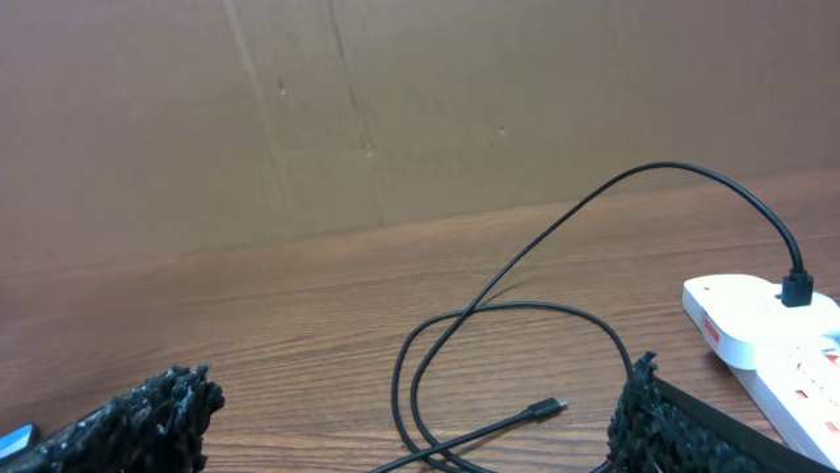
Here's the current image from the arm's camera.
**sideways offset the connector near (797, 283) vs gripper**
23.1 centimetres right

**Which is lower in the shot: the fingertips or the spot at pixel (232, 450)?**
the spot at pixel (232, 450)

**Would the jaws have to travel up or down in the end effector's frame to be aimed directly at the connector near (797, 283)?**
down

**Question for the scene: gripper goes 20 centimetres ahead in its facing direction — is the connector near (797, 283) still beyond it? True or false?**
false

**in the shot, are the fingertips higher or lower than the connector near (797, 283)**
lower

